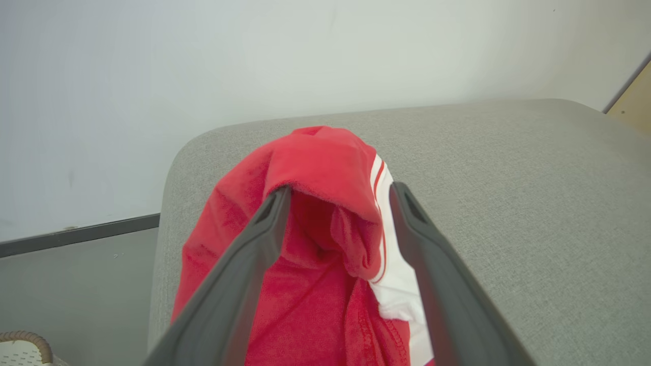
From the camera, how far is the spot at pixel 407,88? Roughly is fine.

0.54 m

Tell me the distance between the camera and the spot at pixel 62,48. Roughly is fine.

0.33 m

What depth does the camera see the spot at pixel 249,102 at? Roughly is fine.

0.47 m

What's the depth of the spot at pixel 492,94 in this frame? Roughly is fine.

0.63 m

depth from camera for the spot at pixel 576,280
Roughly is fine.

0.23 m

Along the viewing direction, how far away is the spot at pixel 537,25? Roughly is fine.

0.51 m

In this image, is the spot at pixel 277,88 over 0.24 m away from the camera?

yes

